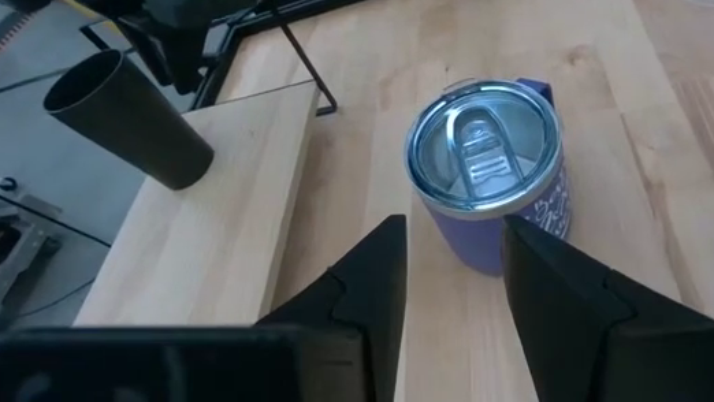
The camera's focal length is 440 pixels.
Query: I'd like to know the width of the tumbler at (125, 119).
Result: The physical width of the tumbler at (125, 119) comes out to 6.6 cm.
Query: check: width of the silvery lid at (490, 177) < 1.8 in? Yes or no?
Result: No.
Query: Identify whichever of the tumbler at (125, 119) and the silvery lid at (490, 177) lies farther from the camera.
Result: Of the tumbler at (125, 119) and the silvery lid at (490, 177), the one farther from the camera is the tumbler.
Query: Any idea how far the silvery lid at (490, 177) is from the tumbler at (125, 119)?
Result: The silvery lid at (490, 177) and the tumbler at (125, 119) are 31.1 cm apart.
